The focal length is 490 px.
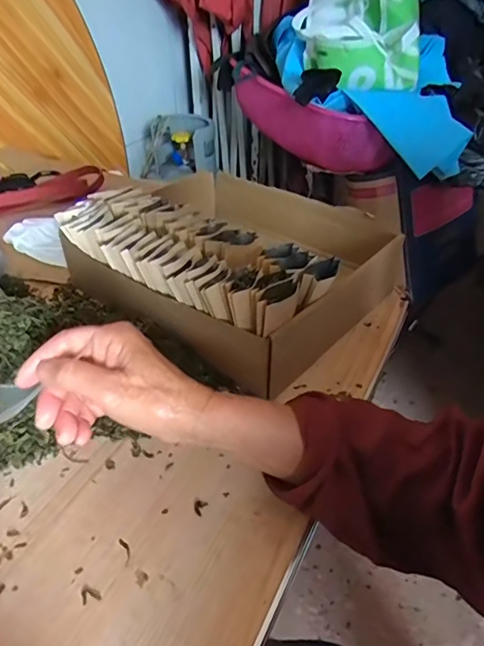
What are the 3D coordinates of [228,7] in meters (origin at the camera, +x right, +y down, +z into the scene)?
(-0.037, -0.881, 1.382)

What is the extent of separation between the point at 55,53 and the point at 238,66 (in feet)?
1.479

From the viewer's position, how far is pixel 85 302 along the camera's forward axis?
24.35 inches

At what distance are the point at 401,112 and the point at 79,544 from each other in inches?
41.91

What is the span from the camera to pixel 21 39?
1.013 metres

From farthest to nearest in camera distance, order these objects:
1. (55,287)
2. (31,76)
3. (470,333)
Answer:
(470,333) > (31,76) > (55,287)

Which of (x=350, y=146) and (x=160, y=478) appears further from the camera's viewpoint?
(x=350, y=146)

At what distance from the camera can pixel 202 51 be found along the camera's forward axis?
5.192 ft

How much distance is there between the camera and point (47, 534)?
1.237 feet

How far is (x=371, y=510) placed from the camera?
346 millimetres

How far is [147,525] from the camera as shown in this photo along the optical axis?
38.2 cm

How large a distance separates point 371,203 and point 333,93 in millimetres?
298

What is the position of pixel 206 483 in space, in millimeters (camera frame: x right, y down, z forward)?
(-29, 132, 409)

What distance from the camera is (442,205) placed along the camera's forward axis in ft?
4.205

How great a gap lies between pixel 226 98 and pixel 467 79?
28.78 inches

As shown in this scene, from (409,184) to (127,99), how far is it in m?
1.223

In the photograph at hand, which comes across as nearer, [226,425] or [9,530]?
[226,425]

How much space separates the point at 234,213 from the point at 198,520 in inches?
19.88

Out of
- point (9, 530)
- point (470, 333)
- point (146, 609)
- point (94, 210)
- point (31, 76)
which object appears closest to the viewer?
point (146, 609)

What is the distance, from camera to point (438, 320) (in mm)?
1633

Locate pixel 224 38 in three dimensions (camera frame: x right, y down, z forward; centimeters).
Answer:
(-5.2, -86.9, 151.1)

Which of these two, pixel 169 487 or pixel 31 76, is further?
pixel 31 76

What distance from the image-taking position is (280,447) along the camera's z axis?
34.8 centimetres
